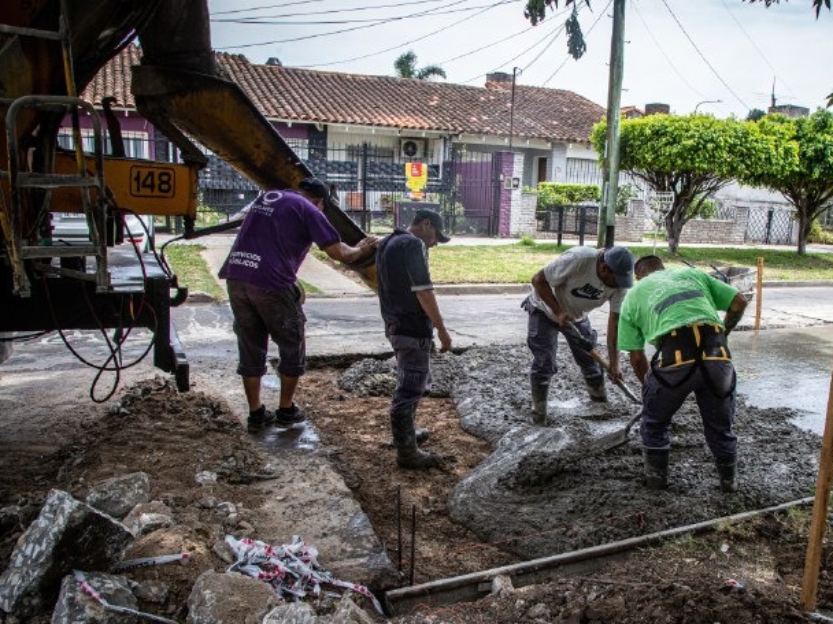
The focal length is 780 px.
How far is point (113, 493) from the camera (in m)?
3.41
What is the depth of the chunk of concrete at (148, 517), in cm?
345.3
